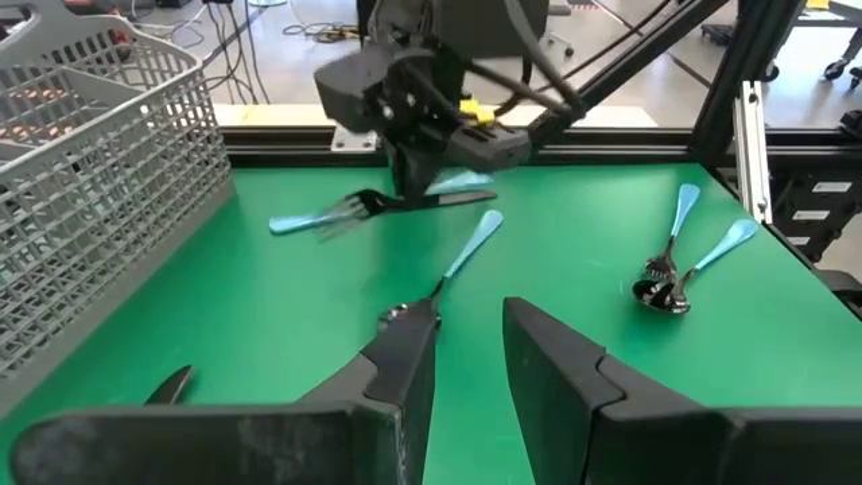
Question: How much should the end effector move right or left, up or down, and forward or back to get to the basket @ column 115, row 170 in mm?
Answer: 244 mm to the left, then 0 mm up, then 217 mm forward.

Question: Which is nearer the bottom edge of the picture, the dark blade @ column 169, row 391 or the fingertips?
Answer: The dark blade @ column 169, row 391.

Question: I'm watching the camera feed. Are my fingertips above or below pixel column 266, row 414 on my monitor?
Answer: Above.

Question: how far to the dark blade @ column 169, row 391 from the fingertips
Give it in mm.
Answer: About 256 mm.

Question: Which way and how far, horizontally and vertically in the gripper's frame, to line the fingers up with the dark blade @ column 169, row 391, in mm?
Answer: 180 mm to the left, then 126 mm down.

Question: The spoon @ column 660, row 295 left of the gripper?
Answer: No.

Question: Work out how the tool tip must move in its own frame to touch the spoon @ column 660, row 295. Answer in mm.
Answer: 163 mm to the right, then 94 mm down, then 206 mm forward.

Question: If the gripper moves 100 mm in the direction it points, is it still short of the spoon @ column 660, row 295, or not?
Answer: Yes.

